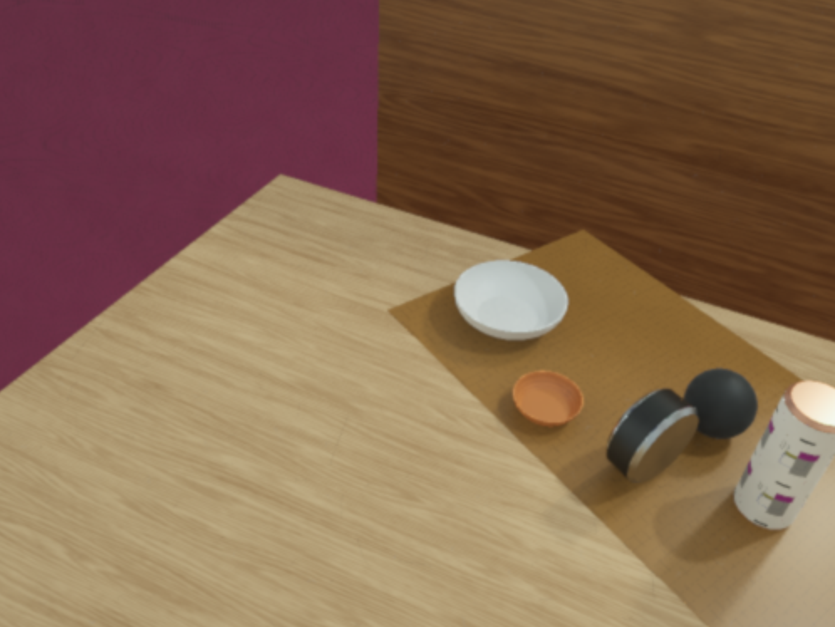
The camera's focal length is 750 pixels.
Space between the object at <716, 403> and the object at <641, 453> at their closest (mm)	19
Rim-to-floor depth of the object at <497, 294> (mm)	30
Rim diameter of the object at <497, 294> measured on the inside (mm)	119
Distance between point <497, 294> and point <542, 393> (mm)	155
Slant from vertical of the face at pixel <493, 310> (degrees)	90
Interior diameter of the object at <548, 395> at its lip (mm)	66
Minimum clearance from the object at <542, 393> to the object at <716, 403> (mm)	94
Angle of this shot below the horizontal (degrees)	40
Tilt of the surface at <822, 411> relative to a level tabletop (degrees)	0
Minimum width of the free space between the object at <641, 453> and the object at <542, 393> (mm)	50
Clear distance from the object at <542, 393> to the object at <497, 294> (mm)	43
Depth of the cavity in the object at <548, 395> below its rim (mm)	16
